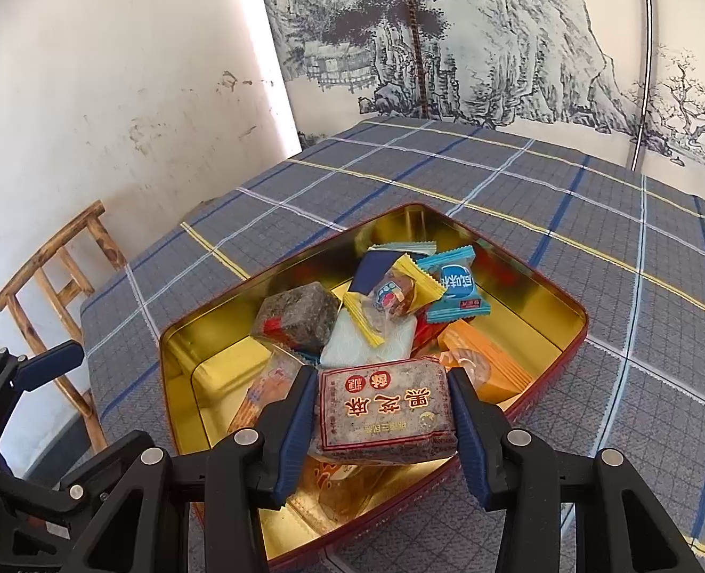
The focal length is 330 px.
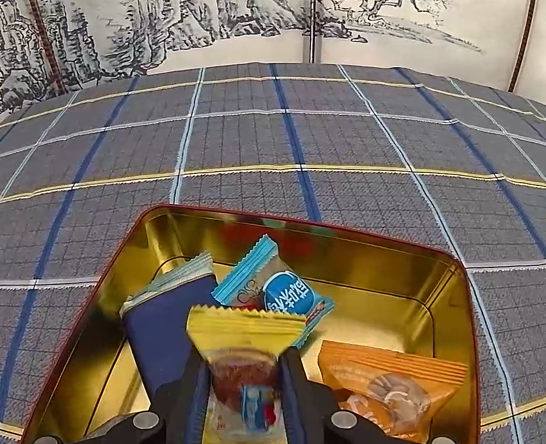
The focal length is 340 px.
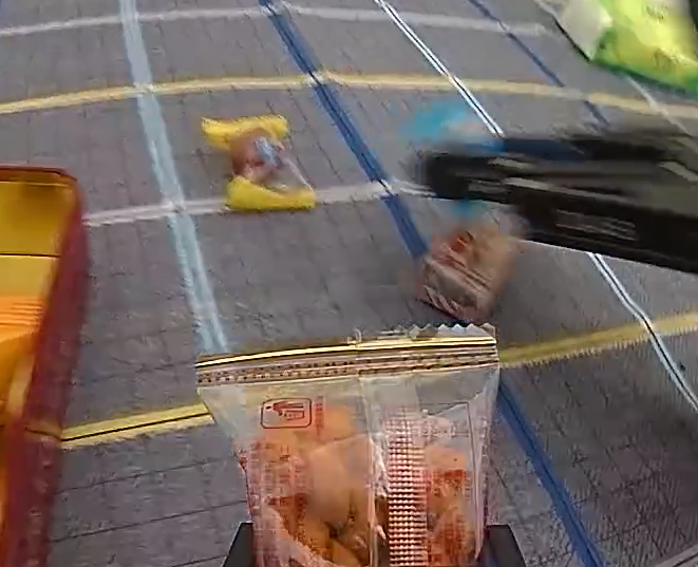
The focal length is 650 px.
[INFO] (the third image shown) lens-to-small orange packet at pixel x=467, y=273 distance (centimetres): 27
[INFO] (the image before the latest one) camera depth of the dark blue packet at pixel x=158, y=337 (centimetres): 14
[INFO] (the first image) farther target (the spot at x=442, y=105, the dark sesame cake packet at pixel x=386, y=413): spot at x=442, y=105
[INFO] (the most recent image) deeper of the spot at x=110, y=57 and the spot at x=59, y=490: spot at x=110, y=57
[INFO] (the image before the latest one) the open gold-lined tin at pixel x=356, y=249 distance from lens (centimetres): 17
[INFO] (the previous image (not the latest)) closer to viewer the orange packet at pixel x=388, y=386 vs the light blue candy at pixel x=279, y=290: orange packet
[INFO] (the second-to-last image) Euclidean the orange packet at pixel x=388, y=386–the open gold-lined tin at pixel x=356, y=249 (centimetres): 7
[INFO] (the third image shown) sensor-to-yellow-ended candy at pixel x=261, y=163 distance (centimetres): 30
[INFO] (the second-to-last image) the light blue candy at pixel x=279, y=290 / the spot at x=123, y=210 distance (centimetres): 16
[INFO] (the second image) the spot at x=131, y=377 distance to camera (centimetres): 15
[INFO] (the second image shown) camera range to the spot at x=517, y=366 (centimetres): 16
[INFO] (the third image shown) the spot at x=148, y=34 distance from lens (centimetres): 41
